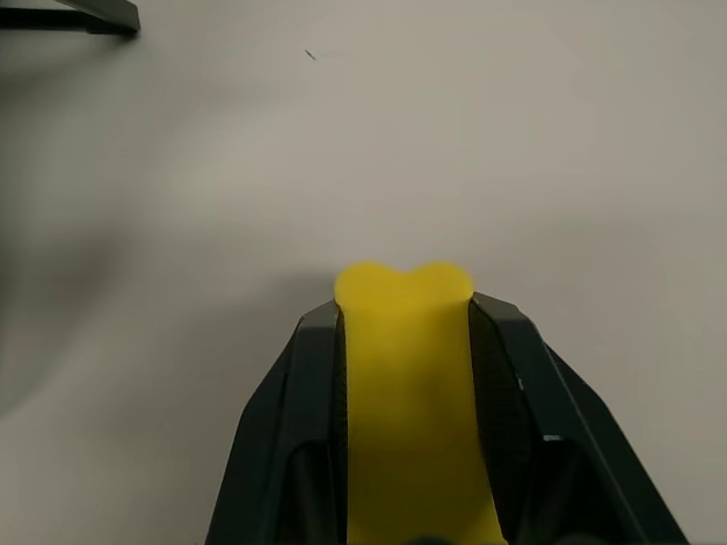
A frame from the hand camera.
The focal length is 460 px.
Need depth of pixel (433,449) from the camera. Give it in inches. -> 3.2 inches
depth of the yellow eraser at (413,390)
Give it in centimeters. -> 8.6 centimeters
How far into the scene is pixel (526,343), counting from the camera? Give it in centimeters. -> 7.2 centimeters
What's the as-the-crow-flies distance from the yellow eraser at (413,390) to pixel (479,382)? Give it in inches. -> 0.5 inches
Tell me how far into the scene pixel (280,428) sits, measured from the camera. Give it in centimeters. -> 6.3 centimeters
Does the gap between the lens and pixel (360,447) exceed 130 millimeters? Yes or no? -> No
